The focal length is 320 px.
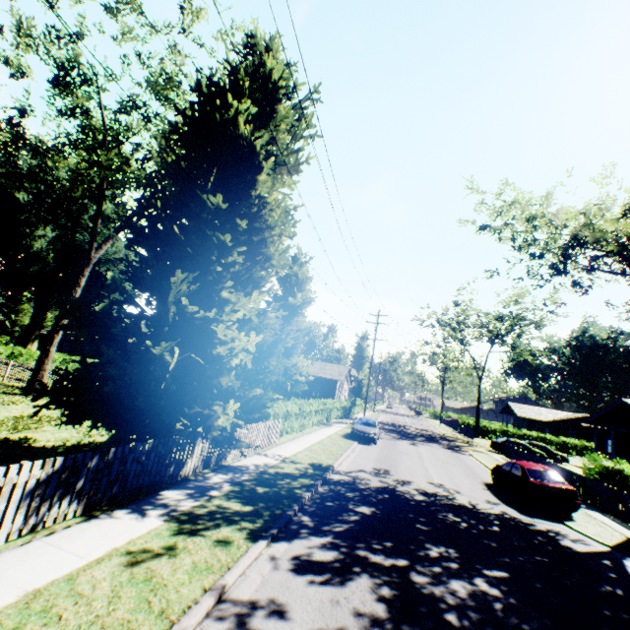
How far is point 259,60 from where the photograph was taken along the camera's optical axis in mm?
12141

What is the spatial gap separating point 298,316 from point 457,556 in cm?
3544

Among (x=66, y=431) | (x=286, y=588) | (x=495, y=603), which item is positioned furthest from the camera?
(x=66, y=431)

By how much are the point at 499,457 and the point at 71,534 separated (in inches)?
1255

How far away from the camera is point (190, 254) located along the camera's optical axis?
8.91m

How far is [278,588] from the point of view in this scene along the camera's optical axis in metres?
5.38

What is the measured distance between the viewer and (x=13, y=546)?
5.02 m

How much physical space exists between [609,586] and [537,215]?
20806mm

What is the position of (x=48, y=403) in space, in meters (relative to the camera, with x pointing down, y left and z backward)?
(2.22, 6.70, -7.93)

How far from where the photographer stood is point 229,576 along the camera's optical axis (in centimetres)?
527

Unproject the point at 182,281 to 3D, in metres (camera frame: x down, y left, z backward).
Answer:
(-0.98, 3.82, -9.09)

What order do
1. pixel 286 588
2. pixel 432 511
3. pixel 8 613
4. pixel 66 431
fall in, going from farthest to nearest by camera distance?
pixel 66 431
pixel 432 511
pixel 286 588
pixel 8 613

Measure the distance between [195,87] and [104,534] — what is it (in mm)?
11525

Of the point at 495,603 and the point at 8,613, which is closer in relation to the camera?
the point at 8,613

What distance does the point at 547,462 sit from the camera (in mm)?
21000

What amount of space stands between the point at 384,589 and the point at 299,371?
3295cm

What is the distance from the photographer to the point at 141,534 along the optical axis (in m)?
6.03

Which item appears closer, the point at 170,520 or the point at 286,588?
the point at 286,588

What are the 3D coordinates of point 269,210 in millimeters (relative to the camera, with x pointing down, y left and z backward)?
(-3515, 1535, -10562)

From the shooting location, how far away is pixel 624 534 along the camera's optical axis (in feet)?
38.9

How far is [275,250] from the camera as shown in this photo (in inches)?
400

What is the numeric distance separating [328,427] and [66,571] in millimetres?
23206

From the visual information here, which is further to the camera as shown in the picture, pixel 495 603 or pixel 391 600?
pixel 495 603
